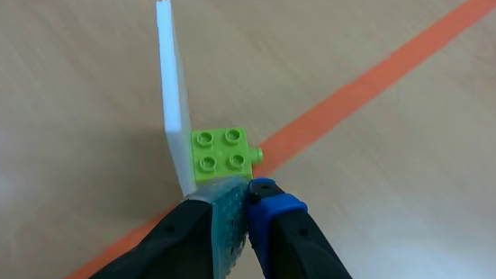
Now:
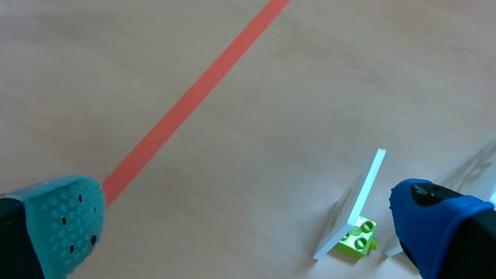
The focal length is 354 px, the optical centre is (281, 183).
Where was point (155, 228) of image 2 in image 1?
out of view
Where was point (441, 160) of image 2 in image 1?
out of view
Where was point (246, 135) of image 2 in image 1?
[397, 189]
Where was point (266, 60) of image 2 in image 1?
[448, 83]
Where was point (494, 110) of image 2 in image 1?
out of view
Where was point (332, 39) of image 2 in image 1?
out of view
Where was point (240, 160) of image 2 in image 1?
[381, 227]
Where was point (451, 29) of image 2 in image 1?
out of view
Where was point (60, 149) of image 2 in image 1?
[132, 132]
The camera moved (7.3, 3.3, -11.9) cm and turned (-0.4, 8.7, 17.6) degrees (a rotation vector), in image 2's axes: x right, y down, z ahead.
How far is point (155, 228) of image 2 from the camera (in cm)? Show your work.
Same point in image 1: out of view, so can't triangulate
Depth ≈ 30.7 cm
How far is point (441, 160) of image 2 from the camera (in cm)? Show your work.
Same point in image 1: out of view, so can't triangulate
Depth ≈ 36.5 cm
